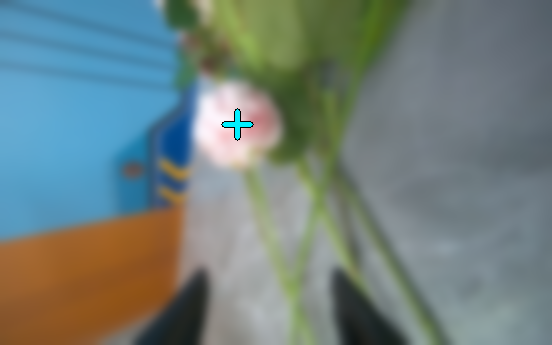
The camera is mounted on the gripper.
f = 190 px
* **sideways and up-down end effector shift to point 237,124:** 20mm left and 53mm up
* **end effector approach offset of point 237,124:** 68mm
